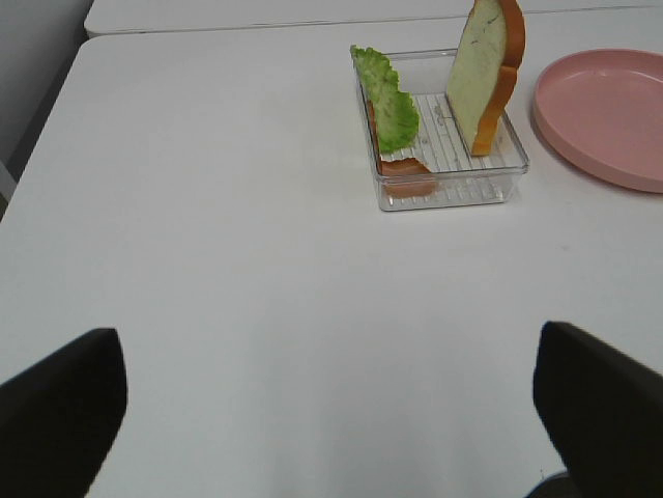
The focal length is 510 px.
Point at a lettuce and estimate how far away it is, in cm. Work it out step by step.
Position in the image: (387, 99)
Endpoints: (375, 49), (403, 147)
Size in pixels = √((403 − 375)² + (147 − 49)²) = 102 px
True size ≈ 10.2 cm
Depth = focal length × true size ÷ size in pixels = 510 × 10.2 ÷ 102 = 51.0 cm
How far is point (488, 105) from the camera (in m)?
0.472
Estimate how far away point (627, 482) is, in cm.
8.9
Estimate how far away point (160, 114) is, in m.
0.569
